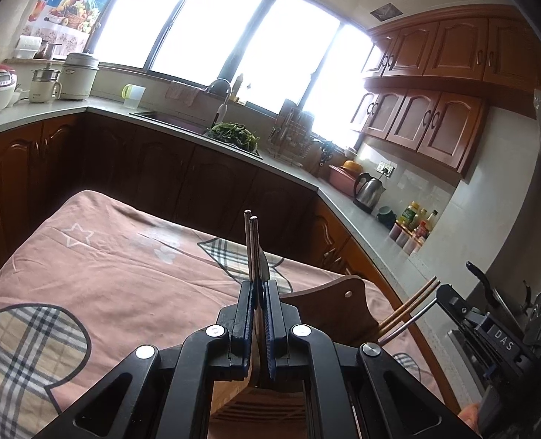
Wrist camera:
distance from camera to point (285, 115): 1.44 m
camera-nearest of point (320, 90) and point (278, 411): point (278, 411)
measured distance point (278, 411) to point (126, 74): 2.00 m
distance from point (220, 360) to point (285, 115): 1.58 m
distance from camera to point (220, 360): 0.06 m
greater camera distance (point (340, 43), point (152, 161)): point (340, 43)
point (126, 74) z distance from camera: 1.22 m
